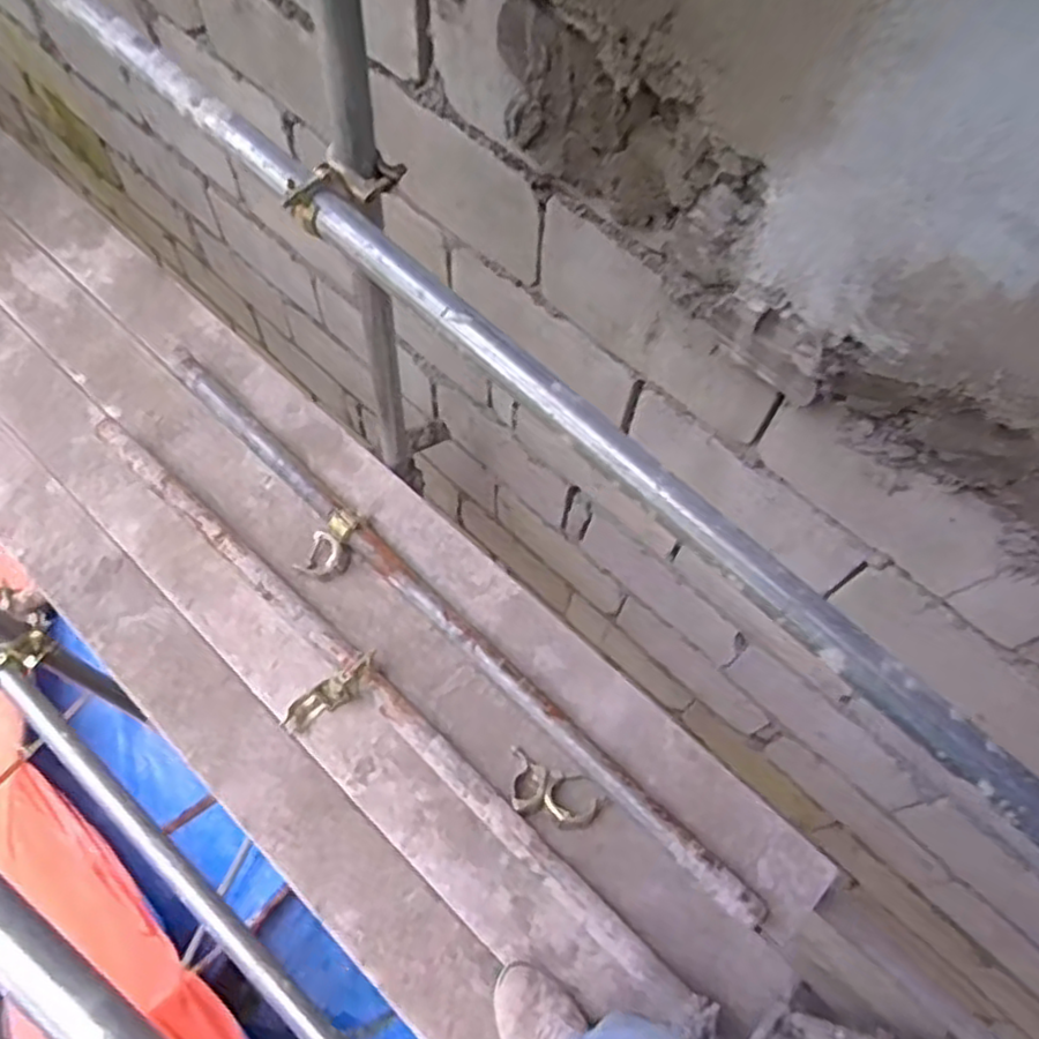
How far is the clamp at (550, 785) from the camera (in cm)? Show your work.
Endpoints: (513, 777), (599, 815)
Physical size ≈ 15.1 cm
Size in pixels = √((599 - 513)² + (815 - 777)²) = 94 px
Focal length ≈ 770 px
Depth = focal length × physical size / size in pixels = 770 × 15.1 / 94 = 123.7 cm
